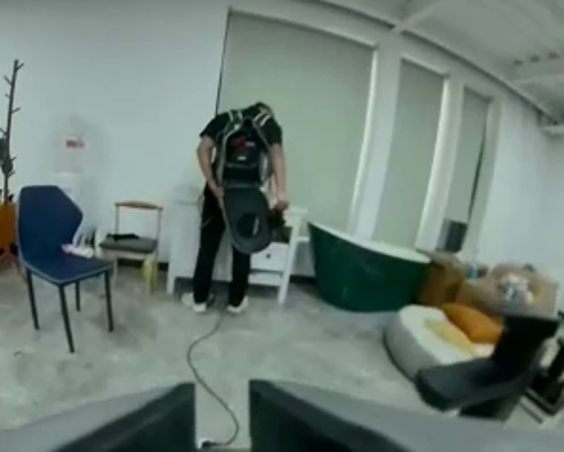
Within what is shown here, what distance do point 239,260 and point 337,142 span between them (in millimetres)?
1737

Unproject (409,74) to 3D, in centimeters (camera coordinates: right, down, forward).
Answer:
(149.6, -169.6, 307.5)

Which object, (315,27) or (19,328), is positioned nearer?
(19,328)

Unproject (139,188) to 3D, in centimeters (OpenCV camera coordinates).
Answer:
(-127.3, -36.1, 236.2)

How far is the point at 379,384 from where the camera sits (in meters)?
1.526

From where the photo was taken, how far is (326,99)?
2.858 m

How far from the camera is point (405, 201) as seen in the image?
3361mm

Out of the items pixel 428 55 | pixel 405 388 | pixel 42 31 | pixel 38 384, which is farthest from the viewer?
pixel 428 55

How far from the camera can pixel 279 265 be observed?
2.323m

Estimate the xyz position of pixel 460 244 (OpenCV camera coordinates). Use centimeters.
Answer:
(253.5, 23.9, 391.6)

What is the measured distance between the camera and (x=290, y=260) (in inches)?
92.10

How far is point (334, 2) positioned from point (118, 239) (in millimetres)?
2832

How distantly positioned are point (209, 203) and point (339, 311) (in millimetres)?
1438

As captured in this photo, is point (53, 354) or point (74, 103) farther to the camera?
point (74, 103)

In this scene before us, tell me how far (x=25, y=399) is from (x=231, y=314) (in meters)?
1.407

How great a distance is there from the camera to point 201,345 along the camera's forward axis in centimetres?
154.9

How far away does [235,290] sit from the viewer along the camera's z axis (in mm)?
2000

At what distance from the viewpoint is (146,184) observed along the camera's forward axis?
93.63 inches

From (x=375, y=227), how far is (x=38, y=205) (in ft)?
10.378

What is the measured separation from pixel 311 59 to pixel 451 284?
8.252ft

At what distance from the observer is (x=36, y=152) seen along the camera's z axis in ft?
6.505

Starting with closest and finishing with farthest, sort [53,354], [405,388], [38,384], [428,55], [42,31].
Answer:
[38,384] → [53,354] → [405,388] → [42,31] → [428,55]

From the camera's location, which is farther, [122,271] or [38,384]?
[122,271]
